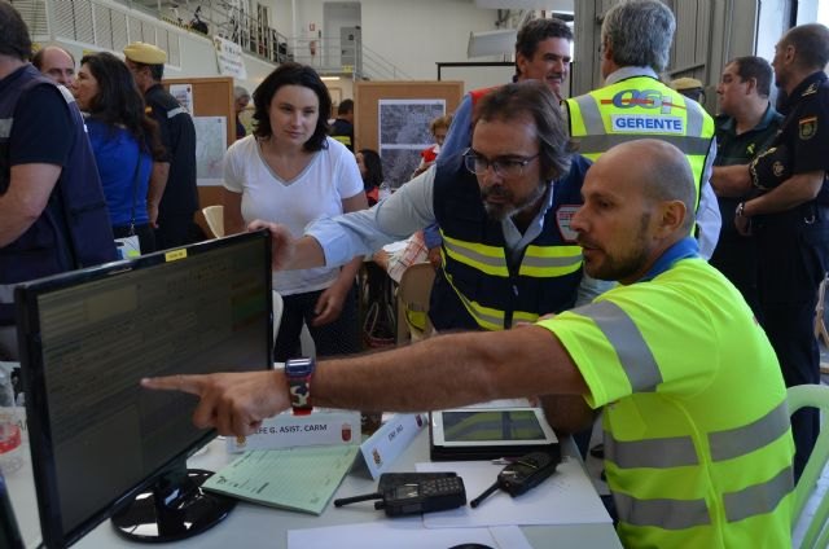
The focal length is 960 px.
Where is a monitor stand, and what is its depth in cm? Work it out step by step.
Position in the image: (172, 509)
Opposite edges: (114, 526), (236, 500)
Size in the image = √((236 - 114)² + (526 - 500)²) = 125 px
Physical size ≈ 20.3 cm
Depth = focal length × physical size / size in the image = 960 × 20.3 / 125 = 155.9 cm
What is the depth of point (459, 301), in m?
2.318
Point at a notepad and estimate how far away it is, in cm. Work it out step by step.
Position in the image: (286, 477)
Opposite edges: (202, 484), (347, 470)
Size in the image = √((347 - 202)² + (484 - 470)²) = 146 px
Physical size ≈ 25.5 cm
Depth = focal length × physical size / size in the image = 960 × 25.5 / 146 = 167.7 cm
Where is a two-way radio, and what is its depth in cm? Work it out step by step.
Position in the image: (415, 493)
Opposite edges: (334, 500), (465, 490)
Size in the image = √((465 - 334)² + (500 - 490)²) = 131 px
Physical size ≈ 21.8 cm
Depth = focal length × physical size / size in the image = 960 × 21.8 / 131 = 159.8 cm
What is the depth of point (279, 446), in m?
1.794
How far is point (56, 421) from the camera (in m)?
1.284
